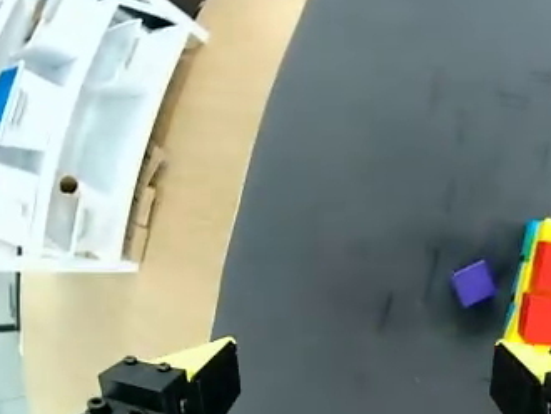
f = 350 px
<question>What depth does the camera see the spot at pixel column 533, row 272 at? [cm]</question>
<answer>16.0</answer>
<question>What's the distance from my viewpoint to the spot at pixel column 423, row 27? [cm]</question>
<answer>31.7</answer>
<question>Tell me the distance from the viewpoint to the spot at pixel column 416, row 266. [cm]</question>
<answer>29.2</answer>
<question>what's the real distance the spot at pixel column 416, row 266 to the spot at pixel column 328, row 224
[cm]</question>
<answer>9.4</answer>
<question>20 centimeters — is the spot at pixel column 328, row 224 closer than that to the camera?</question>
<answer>no</answer>
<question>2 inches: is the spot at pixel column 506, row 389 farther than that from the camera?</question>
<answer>yes</answer>
